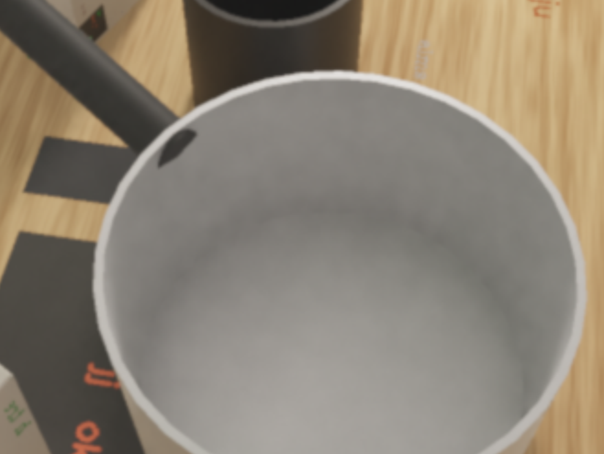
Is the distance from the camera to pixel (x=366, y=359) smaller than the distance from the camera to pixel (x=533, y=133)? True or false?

True.

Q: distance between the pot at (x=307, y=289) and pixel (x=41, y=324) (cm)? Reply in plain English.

The Euclidean distance from the pot at (x=307, y=289) to pixel (x=41, y=324) measures 11.6 centimeters.

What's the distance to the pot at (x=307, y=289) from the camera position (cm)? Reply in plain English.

In camera coordinates, the pot at (x=307, y=289) has a depth of 47.1 centimeters.

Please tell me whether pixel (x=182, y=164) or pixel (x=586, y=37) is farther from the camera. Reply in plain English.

Of the two, pixel (x=182, y=164) and pixel (x=586, y=37), the farther is pixel (x=586, y=37).

